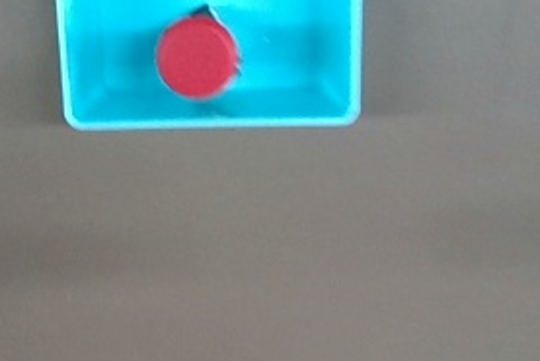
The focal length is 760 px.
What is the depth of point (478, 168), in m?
0.445
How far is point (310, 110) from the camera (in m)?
0.381
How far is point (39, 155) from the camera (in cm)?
45.3
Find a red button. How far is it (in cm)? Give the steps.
Location: (199, 59)
Edges: (168, 28), (226, 86)
Apparent span = sqrt((226 - 168)**2 + (86 - 28)**2) = 82 px
Physical span ~ 3.8 cm
Depth = focal length * physical span / apparent span = 760 * 3.8 / 82 = 35.2 cm
